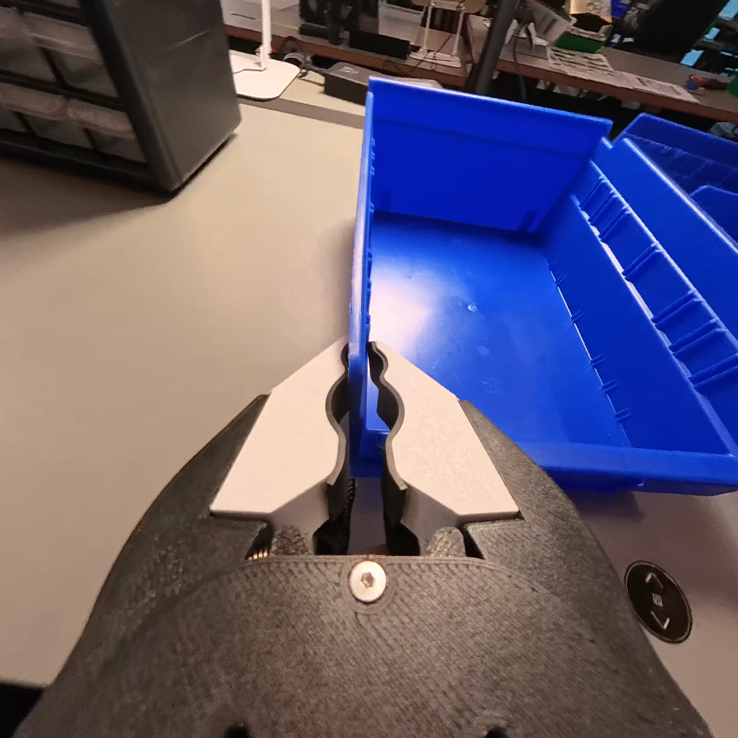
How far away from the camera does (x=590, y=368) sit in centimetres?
24.4

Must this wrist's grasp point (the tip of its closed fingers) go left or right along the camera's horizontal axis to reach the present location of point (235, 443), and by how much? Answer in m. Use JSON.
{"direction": "left", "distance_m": 0.033}

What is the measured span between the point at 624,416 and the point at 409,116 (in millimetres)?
290

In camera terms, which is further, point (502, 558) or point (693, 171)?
point (693, 171)

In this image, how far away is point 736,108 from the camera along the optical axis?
1.309 metres

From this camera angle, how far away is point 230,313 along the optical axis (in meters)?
0.230

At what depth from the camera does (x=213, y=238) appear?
0.889 ft

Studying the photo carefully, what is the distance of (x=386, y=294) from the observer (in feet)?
0.855

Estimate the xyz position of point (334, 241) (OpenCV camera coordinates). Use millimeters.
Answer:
(-32, -120, 292)

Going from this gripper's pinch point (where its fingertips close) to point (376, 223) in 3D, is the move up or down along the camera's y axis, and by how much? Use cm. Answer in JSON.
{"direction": "up", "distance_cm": 13.4}

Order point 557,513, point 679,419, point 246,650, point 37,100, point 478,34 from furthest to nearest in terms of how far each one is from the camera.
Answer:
point 478,34
point 37,100
point 679,419
point 557,513
point 246,650

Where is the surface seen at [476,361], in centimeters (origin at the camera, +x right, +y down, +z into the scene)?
(8.0, -0.5, 23.3)

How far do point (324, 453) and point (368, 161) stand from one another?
0.604 ft

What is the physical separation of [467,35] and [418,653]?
2.255 metres

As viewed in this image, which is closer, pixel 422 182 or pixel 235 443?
pixel 235 443

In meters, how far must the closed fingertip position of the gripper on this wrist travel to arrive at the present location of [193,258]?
0.193

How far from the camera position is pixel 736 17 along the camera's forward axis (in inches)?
137.64

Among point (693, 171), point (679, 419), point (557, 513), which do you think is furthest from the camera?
point (693, 171)

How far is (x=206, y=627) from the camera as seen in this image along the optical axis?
45mm

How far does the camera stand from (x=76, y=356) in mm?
195

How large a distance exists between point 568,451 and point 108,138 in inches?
16.21

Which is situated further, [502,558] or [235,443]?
[235,443]

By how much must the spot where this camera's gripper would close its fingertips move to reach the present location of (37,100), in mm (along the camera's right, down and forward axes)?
(-264, -201, 96)

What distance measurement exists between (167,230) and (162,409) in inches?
6.85

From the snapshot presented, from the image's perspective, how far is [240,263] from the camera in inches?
10.20

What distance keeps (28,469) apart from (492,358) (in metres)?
0.285

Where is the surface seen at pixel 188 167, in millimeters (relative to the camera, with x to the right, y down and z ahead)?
(-171, -191, 293)
